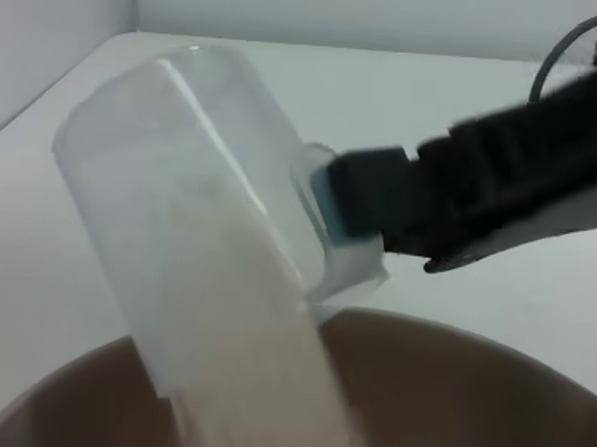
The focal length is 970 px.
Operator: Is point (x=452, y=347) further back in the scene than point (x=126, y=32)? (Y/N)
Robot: N
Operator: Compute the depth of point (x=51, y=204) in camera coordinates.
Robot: 584 mm
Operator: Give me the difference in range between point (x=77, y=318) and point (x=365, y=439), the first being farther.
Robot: 132 mm
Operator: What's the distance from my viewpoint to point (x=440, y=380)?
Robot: 341 mm
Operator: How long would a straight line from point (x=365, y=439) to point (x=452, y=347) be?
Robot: 49 mm
